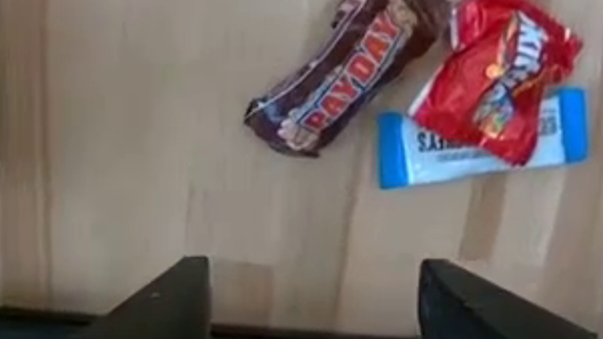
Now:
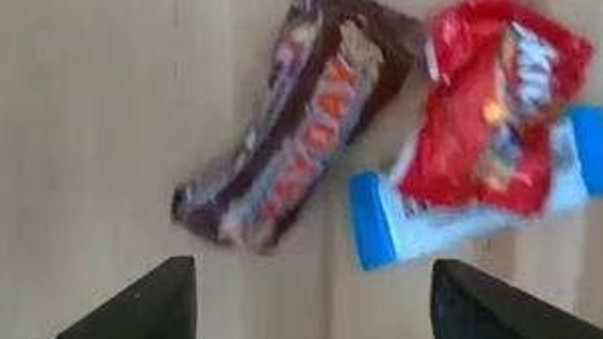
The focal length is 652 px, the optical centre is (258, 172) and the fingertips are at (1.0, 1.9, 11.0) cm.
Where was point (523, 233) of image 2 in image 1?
[511, 181]
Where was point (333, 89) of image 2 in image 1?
[377, 36]
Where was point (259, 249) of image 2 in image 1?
[306, 150]
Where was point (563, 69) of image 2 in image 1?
[553, 51]
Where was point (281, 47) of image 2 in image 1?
[344, 2]
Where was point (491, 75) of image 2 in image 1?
[497, 46]
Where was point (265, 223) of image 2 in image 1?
[312, 130]
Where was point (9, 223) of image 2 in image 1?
[123, 106]
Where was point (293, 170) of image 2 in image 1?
[339, 91]
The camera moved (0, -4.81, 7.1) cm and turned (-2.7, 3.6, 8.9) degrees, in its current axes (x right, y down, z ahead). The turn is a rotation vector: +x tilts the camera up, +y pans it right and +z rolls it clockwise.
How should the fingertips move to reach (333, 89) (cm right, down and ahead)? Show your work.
Same point in image 1: (377, 36)
Lens distortion: small
Without the rotation = (377, 36) rotated by (2.7, -3.6, -8.9) degrees = (312, -9)
Parallax in y = -9 - 89 = -98 px
Pixels from centre = -9 - 172 = -181 px
Depth = (focal length * move down - pixels from centre * move ahead) / parallax = (652 * (-4.81) - (-181) * 7.1) / (-98) = (-3136.12 - (-1285.1)) / (-98) = -1851.02 / (-98) = 18.9 cm
Right of the camera = (x - centre x) * depth / focal length = (333 - 258) * 18.9 / 652 = 2.2 cm
Down from the camera = (y - centre y) * depth / focal length = (89 - 172) * 18.9 / 652 = -2.4 cm
Offset = (right, down, depth) - fingertips = (2.2, -2.4, 18.9) - (1.0, 1.9, 11.0) = (1.2, -4.3, 7.9) cm
Would the fingertips close on that exact spot? no
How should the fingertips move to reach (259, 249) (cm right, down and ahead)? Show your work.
Same point in image 1: (306, 150)
Lens distortion: small
Without the rotation = (306, 150) rotated by (2.7, -3.6, -8.9) degrees = (259, 115)
Parallax in y = 115 - 249 = -134 px
Pixels from centre = 115 - 172 = -57 px
Depth = (focal length * move down - pixels from centre * move ahead) / parallax = (652 * (-4.81) - (-57) * 7.1) / (-134) = (-3136.12 - (-404.7)) / (-134) = -2731.42 / (-134) = 20.4 cm
Right of the camera = (x - centre x) * depth / focal length = (259 - 258) * 20.4 / 652 = 0.0 cm
Down from the camera = (y - centre y) * depth / focal length = (249 - 172) * 20.4 / 652 = 2.4 cm
Offset = (right, down, depth) - fingertips = (0.0, 2.4, 20.4) - (1.0, 1.9, 11.0) = (-1.0, 0.5, 9.4) cm
Would the fingertips close on that exact spot? no
